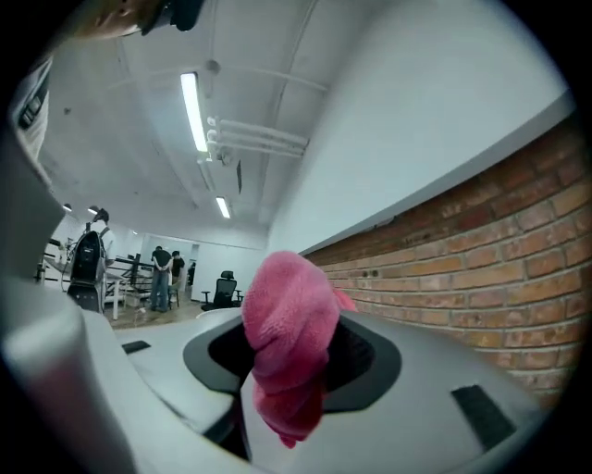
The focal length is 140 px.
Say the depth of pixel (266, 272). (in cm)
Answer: Roughly 8.0 cm.
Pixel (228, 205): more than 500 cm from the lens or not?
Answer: No.
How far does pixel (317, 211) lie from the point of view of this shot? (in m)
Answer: Roughly 1.054 m.
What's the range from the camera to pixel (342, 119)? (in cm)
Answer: Roughly 79.0 cm.
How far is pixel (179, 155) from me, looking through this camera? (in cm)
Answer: Roughly 210.5 cm.
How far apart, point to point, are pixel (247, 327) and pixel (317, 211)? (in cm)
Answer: Roughly 103.3 cm.
